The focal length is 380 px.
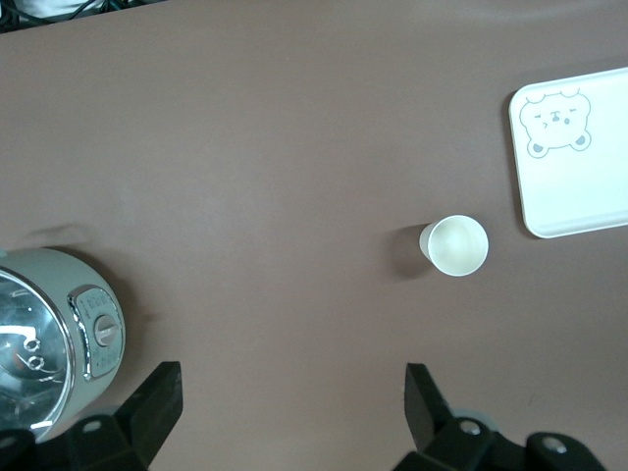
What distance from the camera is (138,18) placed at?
21.41 inches

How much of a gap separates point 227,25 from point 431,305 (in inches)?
19.96

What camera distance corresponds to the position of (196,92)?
0.550 m

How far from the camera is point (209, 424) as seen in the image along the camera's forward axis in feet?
1.916

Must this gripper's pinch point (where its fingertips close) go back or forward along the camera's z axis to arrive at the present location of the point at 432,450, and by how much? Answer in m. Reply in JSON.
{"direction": "back", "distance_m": 0.072}

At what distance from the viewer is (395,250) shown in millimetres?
563

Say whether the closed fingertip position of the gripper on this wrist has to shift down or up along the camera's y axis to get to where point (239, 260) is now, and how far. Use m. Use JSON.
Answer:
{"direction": "up", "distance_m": 0.031}

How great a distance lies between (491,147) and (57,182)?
642 mm

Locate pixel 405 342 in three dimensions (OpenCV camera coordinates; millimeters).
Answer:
(133, 155, 572)

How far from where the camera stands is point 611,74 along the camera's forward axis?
0.538 metres

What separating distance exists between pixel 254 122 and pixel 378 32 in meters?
0.219

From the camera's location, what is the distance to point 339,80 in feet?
1.796

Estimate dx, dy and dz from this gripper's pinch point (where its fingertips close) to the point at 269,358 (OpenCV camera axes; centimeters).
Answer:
(-6.2, 11.8, 41.2)

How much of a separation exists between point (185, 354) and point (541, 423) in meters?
0.554

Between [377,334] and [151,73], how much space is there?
50.8cm

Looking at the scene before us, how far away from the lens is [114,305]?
0.526 meters

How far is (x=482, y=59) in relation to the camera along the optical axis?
0.544 m

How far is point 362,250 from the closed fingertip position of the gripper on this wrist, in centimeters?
40.9

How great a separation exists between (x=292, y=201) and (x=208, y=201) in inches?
4.90

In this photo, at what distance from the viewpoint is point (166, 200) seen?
561mm

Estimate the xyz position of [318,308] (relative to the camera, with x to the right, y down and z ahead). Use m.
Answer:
(0.002, 0.103, 0.570)

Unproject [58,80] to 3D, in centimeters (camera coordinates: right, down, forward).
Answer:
(-37.8, -23.2, 55.1)
